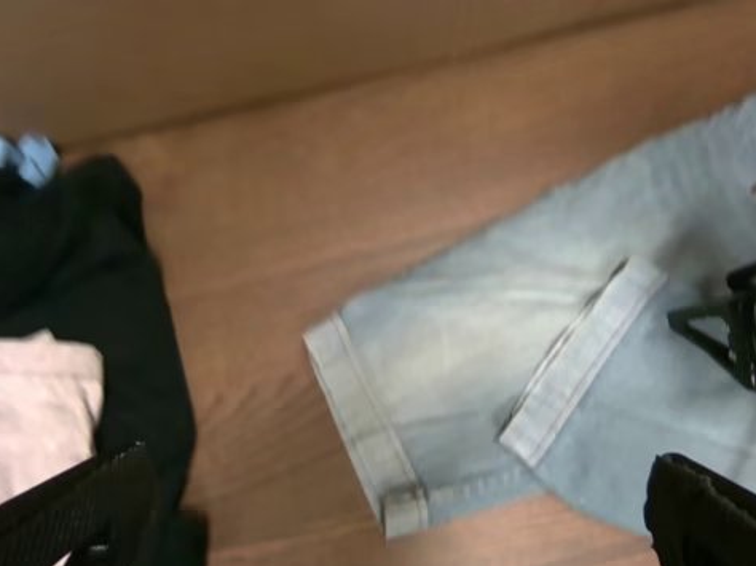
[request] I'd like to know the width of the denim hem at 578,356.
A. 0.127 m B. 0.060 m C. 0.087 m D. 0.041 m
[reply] D
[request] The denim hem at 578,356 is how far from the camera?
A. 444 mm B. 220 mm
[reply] A
